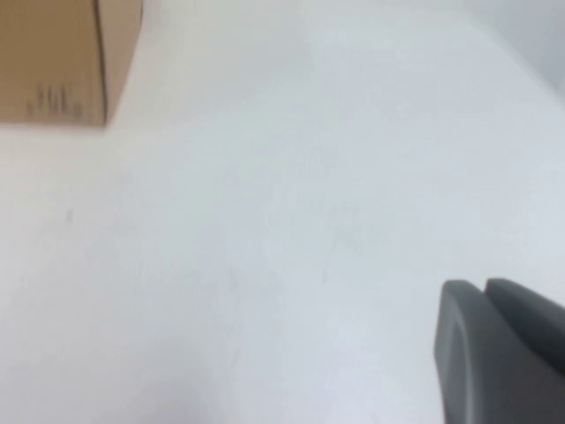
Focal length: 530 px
> Of the two, pixel (505,70) and pixel (330,244), which is closest to the camera?
Pixel (330,244).
> Of the two, pixel (335,323) and pixel (474,230), which is closest to the camera?
Pixel (335,323).
> Of the two, pixel (363,162) and pixel (101,245), which is closest to the camera?
Pixel (101,245).
> Along the viewing direction, how far away is the box at (62,63)? No need to be exact.
34cm.
